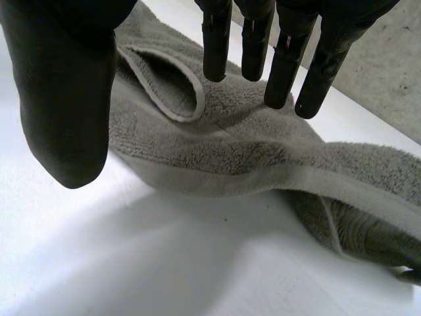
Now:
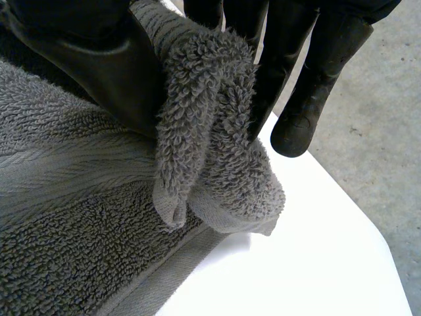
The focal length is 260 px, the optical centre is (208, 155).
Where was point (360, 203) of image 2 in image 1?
out of view
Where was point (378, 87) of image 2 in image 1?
out of view
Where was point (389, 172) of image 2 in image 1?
out of view
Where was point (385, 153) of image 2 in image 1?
out of view
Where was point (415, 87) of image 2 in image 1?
out of view
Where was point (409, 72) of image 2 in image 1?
out of view
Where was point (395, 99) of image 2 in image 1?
out of view
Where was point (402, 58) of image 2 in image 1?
out of view
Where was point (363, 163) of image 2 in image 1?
out of view
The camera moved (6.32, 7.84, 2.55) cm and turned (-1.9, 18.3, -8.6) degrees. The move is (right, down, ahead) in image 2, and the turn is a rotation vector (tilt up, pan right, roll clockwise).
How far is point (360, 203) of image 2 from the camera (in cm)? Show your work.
Same point in image 1: out of view, so can't triangulate
Depth ≈ 61.0 cm
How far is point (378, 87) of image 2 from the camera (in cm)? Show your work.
Same point in image 1: out of view, so can't triangulate
Depth ≈ 54.7 cm
